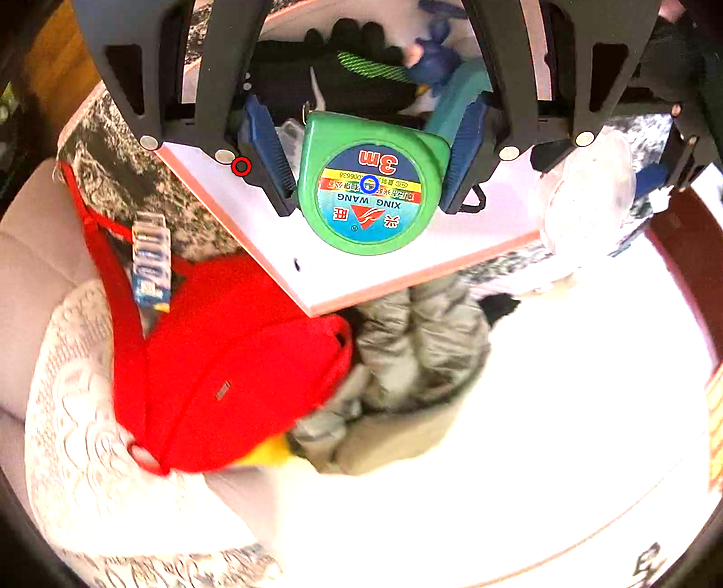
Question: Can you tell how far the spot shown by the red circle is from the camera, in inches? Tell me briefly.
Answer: It's 3.1 in away.

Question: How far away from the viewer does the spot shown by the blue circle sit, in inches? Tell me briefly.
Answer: About 3.9 in.

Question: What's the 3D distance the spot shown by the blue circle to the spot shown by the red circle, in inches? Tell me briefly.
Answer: About 1.9 in.

